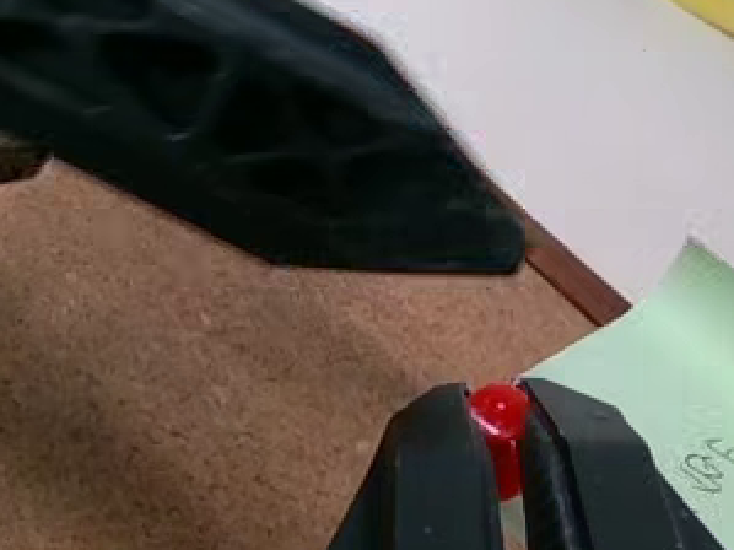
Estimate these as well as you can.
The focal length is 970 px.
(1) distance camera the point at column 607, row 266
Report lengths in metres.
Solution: Roughly 0.336 m
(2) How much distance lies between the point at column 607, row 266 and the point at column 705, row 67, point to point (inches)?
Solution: Roughly 9.2 in
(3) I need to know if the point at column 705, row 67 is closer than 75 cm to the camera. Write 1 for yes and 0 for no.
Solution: 1
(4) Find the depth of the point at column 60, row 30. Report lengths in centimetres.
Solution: Roughly 11.2 cm
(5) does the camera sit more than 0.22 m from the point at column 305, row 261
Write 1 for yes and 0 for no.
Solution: 0
